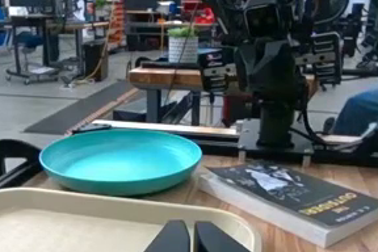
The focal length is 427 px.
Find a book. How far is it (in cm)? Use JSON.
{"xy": [297, 196], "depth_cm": 55.3}
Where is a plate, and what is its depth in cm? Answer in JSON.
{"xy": [121, 162], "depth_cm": 70.1}
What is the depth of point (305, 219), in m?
0.488
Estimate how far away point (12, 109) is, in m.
4.377
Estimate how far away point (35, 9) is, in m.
5.396
